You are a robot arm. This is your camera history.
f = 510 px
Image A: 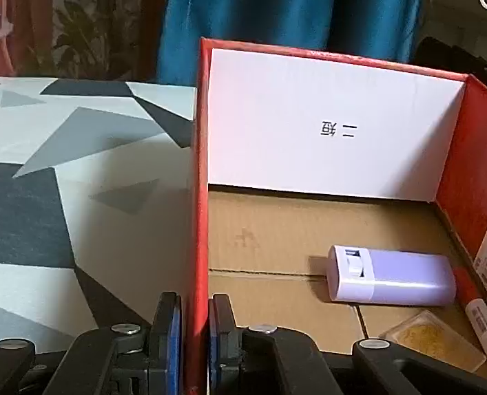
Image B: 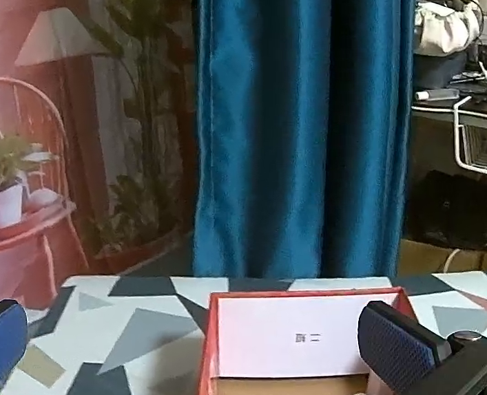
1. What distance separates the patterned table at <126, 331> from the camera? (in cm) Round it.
approx. 66 centimetres
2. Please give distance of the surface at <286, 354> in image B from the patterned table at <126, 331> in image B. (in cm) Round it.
approx. 23 centimetres
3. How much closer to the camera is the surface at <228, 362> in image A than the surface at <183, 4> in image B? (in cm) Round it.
122 centimetres
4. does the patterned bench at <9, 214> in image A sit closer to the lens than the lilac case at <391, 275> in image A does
no
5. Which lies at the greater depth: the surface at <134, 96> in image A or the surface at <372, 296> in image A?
the surface at <134, 96> in image A
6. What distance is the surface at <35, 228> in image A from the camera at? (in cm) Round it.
approx. 33 centimetres
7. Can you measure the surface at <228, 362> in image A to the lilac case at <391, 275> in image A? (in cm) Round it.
approx. 21 centimetres
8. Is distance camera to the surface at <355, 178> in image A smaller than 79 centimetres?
yes
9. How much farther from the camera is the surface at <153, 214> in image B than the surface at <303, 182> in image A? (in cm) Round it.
98 centimetres
